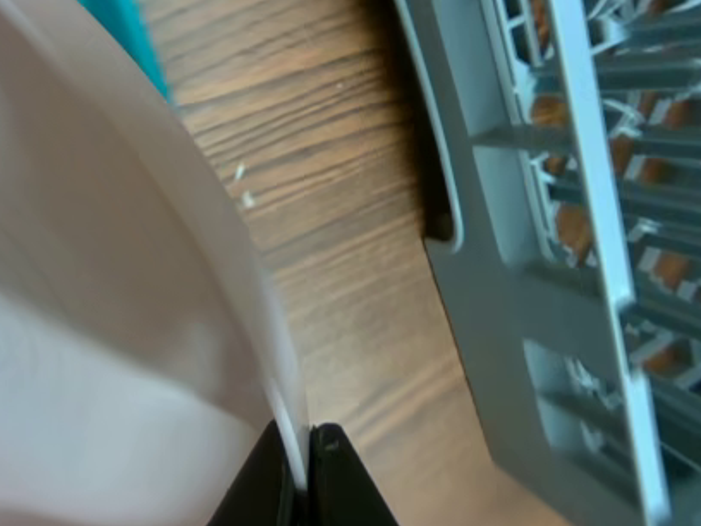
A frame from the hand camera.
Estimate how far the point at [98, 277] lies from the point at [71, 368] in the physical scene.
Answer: My estimate is 29 millimetres.
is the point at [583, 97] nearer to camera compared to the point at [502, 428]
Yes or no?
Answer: Yes
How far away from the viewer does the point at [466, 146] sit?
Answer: Estimated at 204 millimetres.
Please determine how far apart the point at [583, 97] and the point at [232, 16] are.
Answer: approx 129 millimetres
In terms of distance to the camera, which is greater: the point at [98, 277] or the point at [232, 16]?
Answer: The point at [232, 16], by depth.
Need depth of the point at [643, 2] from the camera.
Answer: Roughly 268 millimetres.
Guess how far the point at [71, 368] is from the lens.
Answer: The depth is 134 millimetres.
